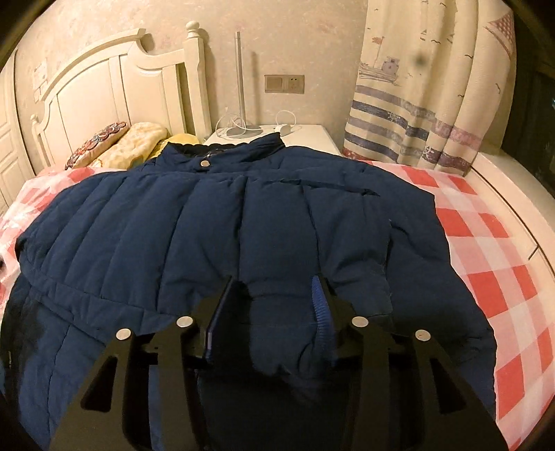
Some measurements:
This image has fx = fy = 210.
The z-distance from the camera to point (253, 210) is 15.9 cm.
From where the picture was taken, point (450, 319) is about 9.3 cm away.
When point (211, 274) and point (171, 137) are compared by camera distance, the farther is point (171, 137).
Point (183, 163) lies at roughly 27.7 cm from the camera.
